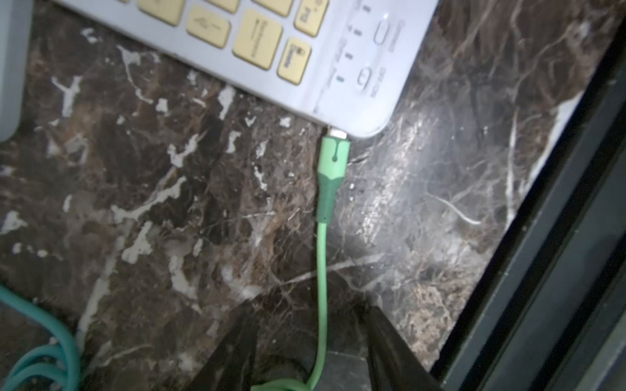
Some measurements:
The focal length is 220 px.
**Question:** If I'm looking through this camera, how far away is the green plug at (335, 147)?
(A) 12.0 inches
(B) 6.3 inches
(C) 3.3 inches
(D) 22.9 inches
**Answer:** (C)

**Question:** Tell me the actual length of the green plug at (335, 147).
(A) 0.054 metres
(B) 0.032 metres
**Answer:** (B)

